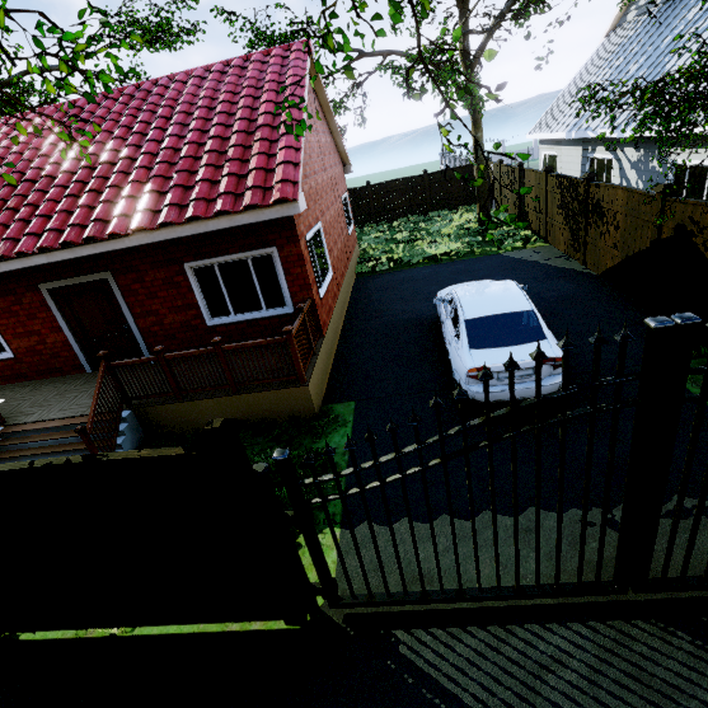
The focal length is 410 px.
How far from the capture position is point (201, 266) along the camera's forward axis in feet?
27.9

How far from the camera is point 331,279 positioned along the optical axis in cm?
1071

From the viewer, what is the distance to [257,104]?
9197 mm

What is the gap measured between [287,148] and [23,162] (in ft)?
23.1

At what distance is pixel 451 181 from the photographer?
23219 mm

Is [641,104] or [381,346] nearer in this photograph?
[641,104]

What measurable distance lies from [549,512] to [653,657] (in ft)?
5.23

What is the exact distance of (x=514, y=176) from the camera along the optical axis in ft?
57.8

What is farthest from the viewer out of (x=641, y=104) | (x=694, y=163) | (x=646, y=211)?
(x=694, y=163)

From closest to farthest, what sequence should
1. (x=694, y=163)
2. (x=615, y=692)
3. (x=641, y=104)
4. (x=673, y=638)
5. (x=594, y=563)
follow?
(x=615, y=692)
(x=673, y=638)
(x=594, y=563)
(x=641, y=104)
(x=694, y=163)

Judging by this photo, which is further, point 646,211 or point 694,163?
point 694,163

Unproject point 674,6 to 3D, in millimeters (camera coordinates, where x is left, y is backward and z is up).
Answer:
(-10296, -12910, 11150)

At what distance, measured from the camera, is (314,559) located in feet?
13.2

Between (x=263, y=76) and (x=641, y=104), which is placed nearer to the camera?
(x=641, y=104)

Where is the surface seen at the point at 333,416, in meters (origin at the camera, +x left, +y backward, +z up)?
(0.37, -7.55, -1.16)

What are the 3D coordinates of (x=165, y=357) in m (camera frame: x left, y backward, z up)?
(3.34, -7.29, -0.07)

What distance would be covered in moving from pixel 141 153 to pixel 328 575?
9.27 m

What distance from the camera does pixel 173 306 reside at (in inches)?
353

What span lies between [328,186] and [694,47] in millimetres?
10232

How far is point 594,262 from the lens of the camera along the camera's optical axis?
11155 millimetres

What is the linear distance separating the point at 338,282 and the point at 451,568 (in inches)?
339

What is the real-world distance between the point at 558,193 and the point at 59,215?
44.5 feet

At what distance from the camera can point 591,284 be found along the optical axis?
10.5m
